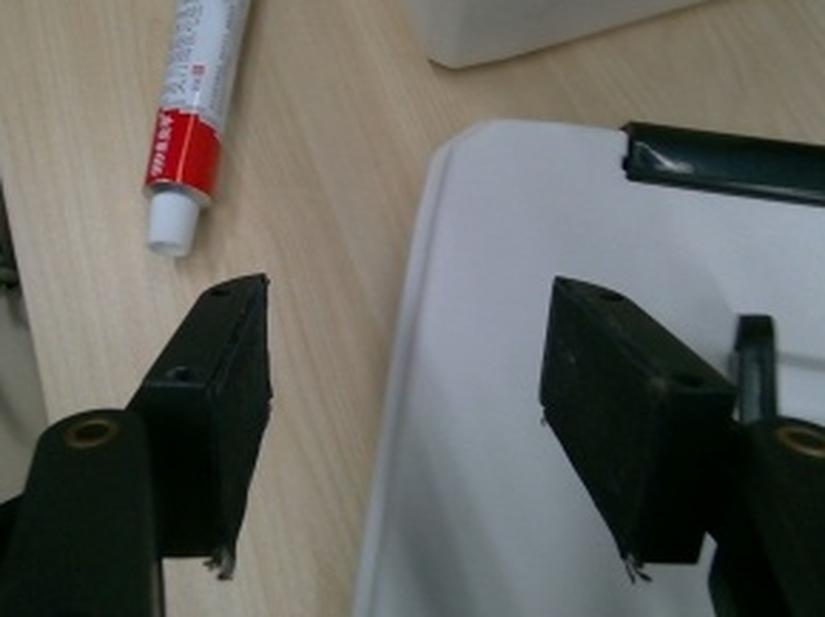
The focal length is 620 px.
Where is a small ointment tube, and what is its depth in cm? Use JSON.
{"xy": [197, 137], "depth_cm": 19.7}
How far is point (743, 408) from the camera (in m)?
0.113
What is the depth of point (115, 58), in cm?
23.1
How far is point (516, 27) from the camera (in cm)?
19.9
